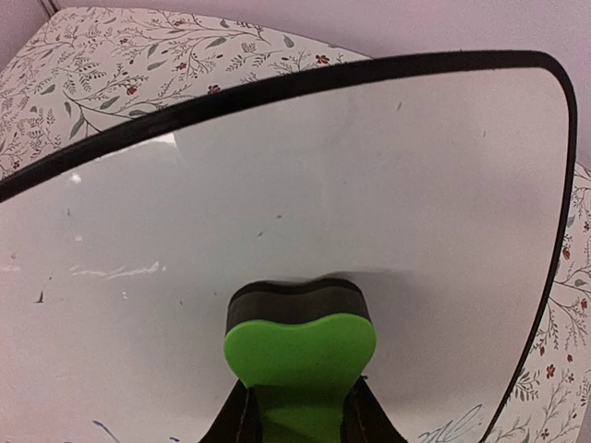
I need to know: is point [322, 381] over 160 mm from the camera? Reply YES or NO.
NO
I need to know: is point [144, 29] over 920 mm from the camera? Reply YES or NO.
NO
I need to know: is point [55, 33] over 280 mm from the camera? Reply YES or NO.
YES
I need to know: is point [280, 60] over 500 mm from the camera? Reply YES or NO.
NO
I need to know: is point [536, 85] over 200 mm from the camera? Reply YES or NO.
NO
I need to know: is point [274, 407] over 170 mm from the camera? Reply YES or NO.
NO
